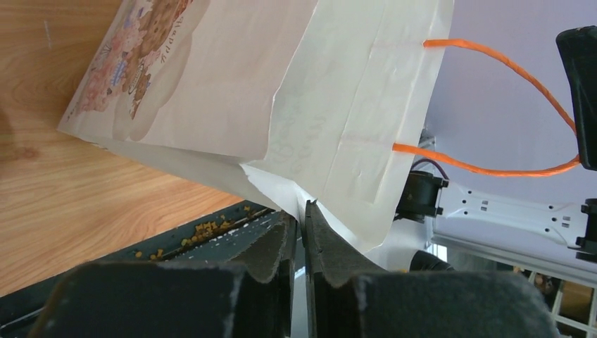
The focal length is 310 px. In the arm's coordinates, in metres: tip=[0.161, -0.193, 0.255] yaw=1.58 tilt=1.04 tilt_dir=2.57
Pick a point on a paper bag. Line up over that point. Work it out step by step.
Paper bag: pixel (308, 77)
Spot straight below the gripper: (144, 171)
Error right in the image ≈ 0.054 m
Error up in the image ≈ 0.079 m
Image right, in the arm's axes = (cos(yaw), sin(yaw)) = (cos(1.58), sin(1.58)) = (-0.009, 1.000)
Image up, in the arm's axes = (-sin(yaw), cos(yaw)) = (-1.000, -0.009)
Move = error right * image right + error up * image up = 0.054 * (-0.009, 1.000) + 0.079 * (-1.000, -0.009) = (-0.079, 0.053) m
Target = tip + move = (0.161, -0.193) + (-0.079, 0.053) = (0.082, -0.140) m
Distance to move = sqrt((-0.079)^2 + 0.053^2) = 0.095 m
Lined up to begin with (within 0.02 m)? 0.095 >= 0.02, so no
